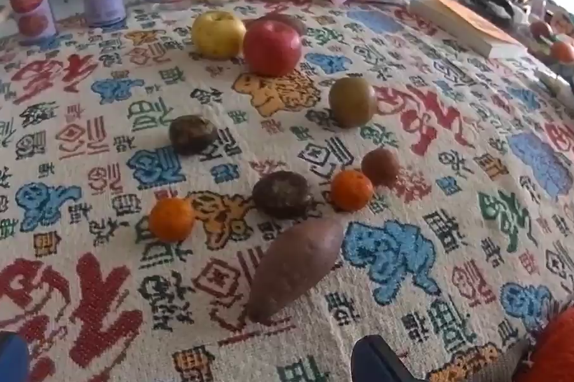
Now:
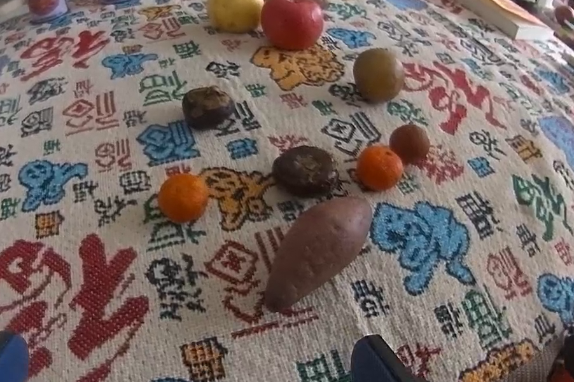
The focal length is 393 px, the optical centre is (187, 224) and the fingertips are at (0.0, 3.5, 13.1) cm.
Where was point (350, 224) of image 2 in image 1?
[323, 242]
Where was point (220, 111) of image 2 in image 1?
[204, 138]
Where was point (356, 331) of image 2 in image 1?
[330, 337]
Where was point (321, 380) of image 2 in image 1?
out of view
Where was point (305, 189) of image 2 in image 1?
[282, 211]
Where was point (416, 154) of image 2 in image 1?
[386, 175]
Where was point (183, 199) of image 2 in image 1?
[172, 221]
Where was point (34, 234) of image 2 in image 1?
[33, 253]
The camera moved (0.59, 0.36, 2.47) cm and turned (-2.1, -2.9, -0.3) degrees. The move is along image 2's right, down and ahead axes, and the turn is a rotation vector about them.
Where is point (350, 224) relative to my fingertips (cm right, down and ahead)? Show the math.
In image 1: (323, 242)
Lens distortion: small
Without the rotation = (323, 242) rotated by (2.1, 2.9, 0.3) degrees = (345, 229)
Parallax in x = 345 - 350 = -5 px, too small to triangulate
Estimated depth ≈ 19.8 cm
Right of the camera ≈ 8.7 cm
Down from the camera ≈ 0.0 cm
Offset = (right, down, depth) - fingertips = (8.7, 0.0, 19.8) - (0.0, 3.5, 13.1) = (8.7, -3.5, 6.7) cm
Between the fingers? no
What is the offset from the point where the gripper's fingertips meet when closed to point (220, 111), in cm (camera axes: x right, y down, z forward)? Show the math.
In image 1: (204, 138)
Lens distortion: too large to triangulate
Estimated depth ≈ 29.6 cm
Right of the camera ≈ 2.6 cm
Down from the camera ≈ -8.8 cm
Offset = (right, down, depth) - fingertips = (2.6, -8.8, 29.6) - (0.0, 3.5, 13.1) = (2.6, -12.3, 16.5) cm
Between the fingers? no
